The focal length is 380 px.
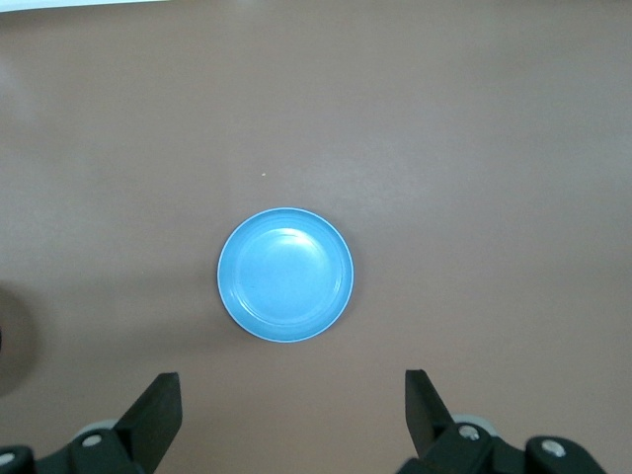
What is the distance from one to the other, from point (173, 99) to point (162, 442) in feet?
1.745

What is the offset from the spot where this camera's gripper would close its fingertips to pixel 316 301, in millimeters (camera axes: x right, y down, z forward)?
(8, 35, 411)

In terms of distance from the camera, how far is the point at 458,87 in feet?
1.904

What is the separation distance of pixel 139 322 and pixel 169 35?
16.81 inches

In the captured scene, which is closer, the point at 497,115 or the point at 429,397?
the point at 429,397

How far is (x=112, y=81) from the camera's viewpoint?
0.552 meters

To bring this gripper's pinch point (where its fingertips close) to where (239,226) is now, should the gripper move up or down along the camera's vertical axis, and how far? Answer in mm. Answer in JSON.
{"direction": "up", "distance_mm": 77}

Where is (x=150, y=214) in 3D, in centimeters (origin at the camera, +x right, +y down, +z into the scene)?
(-24.9, -3.5, 56.4)

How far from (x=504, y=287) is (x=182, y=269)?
0.499 m

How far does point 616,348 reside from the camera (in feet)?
2.021

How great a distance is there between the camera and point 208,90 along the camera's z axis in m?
0.560

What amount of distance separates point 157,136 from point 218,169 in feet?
0.330

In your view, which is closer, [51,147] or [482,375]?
[51,147]

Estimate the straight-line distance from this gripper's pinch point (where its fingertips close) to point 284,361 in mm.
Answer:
444

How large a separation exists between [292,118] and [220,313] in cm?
31.3

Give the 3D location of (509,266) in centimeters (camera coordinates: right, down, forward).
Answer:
(30.0, 4.3, 59.9)

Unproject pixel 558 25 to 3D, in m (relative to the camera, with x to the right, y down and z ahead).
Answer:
(0.370, -0.329, 0.583)

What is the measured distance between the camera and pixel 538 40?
583mm

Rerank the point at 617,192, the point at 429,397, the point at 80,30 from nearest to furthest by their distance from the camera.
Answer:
the point at 429,397 → the point at 80,30 → the point at 617,192

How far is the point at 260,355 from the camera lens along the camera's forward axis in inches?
23.00

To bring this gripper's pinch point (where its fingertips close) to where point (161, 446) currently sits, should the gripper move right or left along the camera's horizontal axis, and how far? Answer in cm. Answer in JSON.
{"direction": "left", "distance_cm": 4.3}

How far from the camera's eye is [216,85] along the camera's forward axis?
56.0cm

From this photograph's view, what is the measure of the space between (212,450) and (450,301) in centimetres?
43.7

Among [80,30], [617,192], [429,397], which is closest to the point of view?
[429,397]

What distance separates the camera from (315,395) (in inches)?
23.32

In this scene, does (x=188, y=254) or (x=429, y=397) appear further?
(x=188, y=254)

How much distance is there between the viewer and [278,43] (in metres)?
0.563
